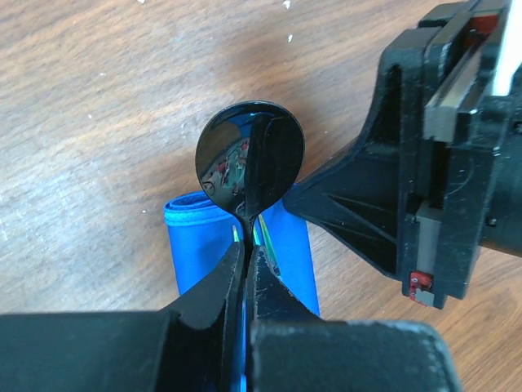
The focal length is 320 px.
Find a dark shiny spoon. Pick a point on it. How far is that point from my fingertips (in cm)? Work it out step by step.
Where the fingertips would meet: pixel (248, 251), depth ≈ 14.8 cm
Dark shiny spoon: pixel (250, 146), depth ≈ 11.7 cm
Forward = object depth − fingertip depth = 11.7 − 14.8 = -3.1 cm
Right of the fingertips ≈ 0.2 cm
Down from the fingertips ≈ -4.4 cm
Distance = √(forward² + right² + down²) = √((-3.1)² + 0.2² + (-4.4)²) = 5.4 cm
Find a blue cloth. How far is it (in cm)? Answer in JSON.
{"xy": [200, 226], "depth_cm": 16.4}
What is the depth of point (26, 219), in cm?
16.8
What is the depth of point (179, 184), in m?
0.186
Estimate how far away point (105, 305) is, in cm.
18.3
